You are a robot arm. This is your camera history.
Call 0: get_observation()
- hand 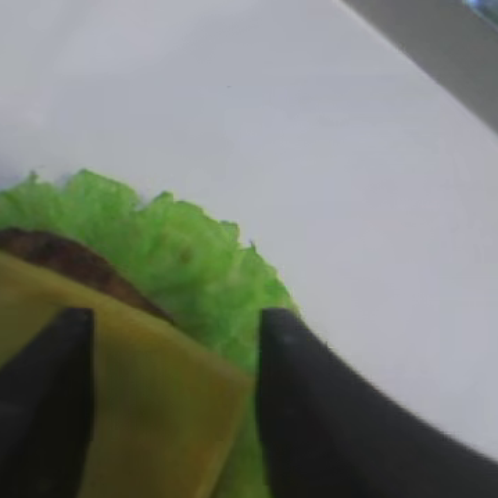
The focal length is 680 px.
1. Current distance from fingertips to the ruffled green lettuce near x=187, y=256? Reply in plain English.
The ruffled green lettuce near x=187, y=256 sits 45 millimetres from the gripper's fingertips.
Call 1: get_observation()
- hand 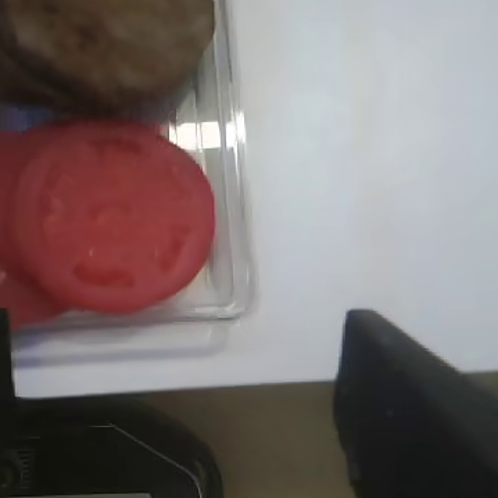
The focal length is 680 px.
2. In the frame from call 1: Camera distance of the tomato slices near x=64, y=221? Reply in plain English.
The camera is separated from the tomato slices near x=64, y=221 by 258 millimetres.
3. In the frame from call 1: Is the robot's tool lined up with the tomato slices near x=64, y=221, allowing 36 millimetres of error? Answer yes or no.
no
